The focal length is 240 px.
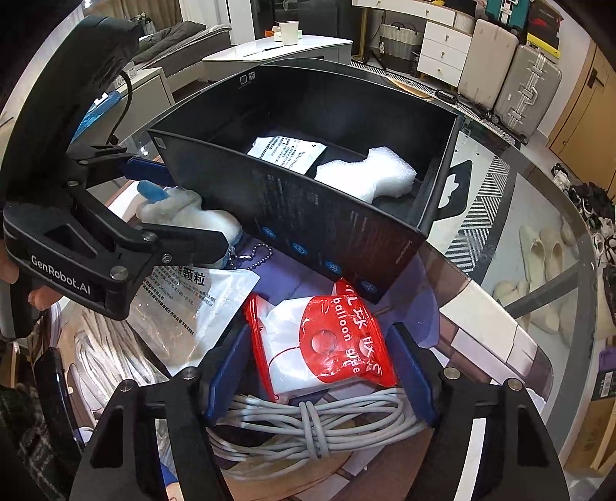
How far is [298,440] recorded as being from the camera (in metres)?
0.081

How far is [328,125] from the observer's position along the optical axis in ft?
0.591

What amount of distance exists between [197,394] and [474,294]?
0.544 feet

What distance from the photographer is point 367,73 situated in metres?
0.314

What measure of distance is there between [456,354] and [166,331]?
168mm

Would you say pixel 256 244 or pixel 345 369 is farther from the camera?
pixel 256 244

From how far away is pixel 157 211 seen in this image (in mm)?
133

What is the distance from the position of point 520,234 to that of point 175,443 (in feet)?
3.492

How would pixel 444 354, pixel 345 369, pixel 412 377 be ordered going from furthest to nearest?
pixel 444 354
pixel 345 369
pixel 412 377

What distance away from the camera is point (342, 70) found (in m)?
0.335

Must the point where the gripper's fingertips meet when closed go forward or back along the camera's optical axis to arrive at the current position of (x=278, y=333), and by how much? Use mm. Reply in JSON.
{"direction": "back", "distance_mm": 23}

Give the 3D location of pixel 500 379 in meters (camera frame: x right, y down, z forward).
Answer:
(0.122, 0.076, 0.110)

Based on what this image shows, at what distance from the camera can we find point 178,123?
120mm

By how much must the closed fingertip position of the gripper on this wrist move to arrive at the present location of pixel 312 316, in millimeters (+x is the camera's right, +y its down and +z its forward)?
(-5, -13, -20)

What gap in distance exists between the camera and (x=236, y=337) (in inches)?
3.64

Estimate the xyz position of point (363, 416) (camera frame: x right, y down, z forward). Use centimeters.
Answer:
(2.4, 8.0, 10.7)

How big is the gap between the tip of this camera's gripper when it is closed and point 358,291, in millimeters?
31

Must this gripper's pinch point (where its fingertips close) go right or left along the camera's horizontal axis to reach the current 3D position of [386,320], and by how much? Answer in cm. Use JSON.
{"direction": "right", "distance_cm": 3.8}

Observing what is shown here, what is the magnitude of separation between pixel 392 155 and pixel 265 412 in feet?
0.595

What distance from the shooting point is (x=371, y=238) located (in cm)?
8.7

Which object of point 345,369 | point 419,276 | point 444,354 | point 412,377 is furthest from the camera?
point 419,276

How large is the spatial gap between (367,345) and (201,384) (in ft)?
0.235

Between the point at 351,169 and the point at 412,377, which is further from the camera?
the point at 351,169

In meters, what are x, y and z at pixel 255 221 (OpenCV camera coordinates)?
(-0.037, -0.027, 0.132)

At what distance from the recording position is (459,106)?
3.702 feet

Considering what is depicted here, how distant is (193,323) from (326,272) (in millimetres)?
79
